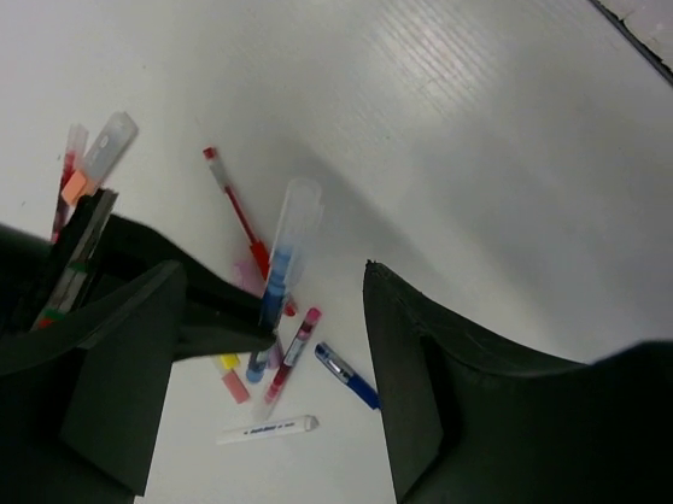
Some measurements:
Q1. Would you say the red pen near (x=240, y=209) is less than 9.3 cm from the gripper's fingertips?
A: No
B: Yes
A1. A: No

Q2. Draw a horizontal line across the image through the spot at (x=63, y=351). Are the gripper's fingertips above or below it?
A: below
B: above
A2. B: above

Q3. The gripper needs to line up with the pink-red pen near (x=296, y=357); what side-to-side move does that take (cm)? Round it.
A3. right: 1 cm

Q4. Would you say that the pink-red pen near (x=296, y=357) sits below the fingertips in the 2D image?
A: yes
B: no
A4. A: yes

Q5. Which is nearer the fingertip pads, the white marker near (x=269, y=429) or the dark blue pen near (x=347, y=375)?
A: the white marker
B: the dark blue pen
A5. B: the dark blue pen

